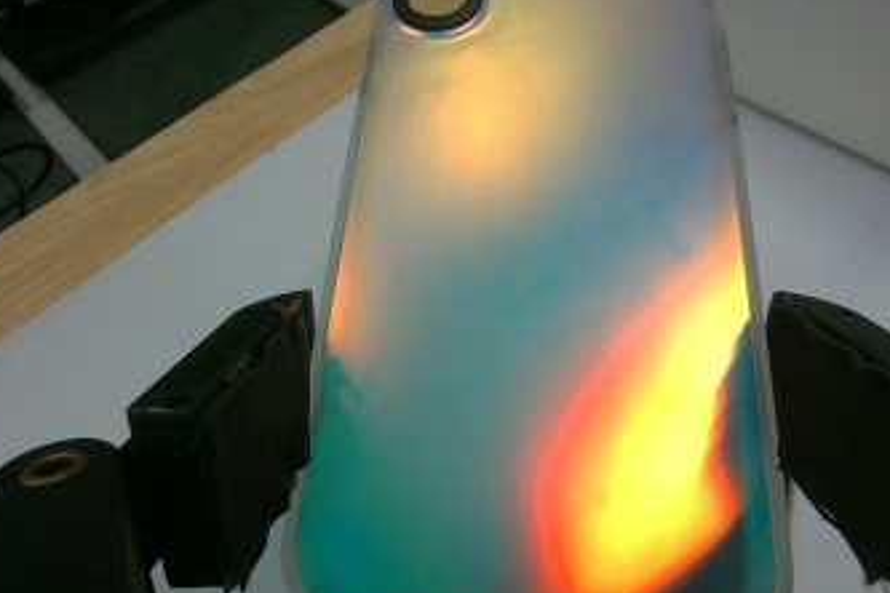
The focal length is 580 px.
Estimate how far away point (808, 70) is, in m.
0.268
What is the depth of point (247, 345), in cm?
7.5
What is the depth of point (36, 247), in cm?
32.0
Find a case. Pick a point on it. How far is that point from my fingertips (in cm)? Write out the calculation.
Where the fingertips would meet: pixel (536, 341), depth ≈ 11.2 cm
Case: pixel (546, 321), depth ≈ 8.3 cm
Ahead = object depth - fingertip depth = 8.3 - 11.2 = -2.9 cm
Right of the fingertips ≈ -0.1 cm
Down from the fingertips ≈ -0.4 cm
Straight-line distance = √(ahead² + right² + down²) = √((-2.9)² + (-0.1)² + (-0.4)²) = 2.9 cm
